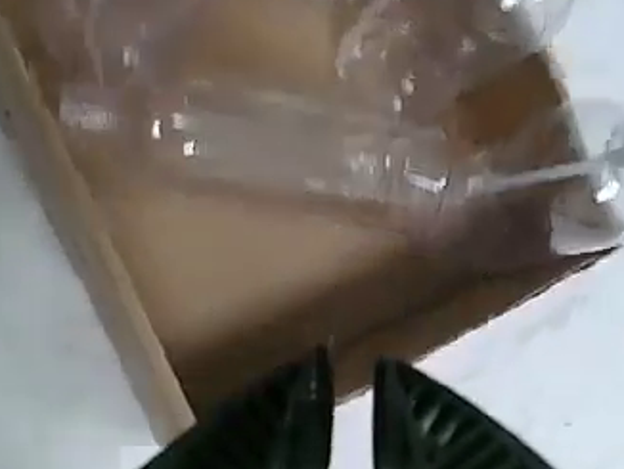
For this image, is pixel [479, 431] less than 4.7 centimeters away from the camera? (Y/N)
N

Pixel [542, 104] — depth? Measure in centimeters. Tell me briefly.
Its depth is about 28.3 centimeters.

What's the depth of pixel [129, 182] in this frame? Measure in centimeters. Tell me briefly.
The depth is 27.7 centimeters.

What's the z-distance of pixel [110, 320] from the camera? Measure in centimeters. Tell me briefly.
24.6 centimeters or so.

